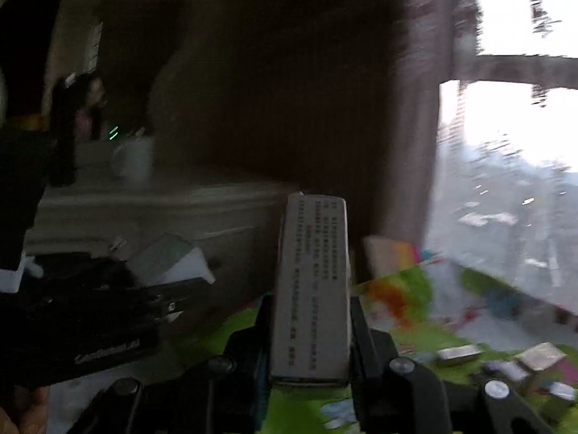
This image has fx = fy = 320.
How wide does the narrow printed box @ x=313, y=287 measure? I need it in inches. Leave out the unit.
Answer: 1.0
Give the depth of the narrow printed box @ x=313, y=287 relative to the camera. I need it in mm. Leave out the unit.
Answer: 100
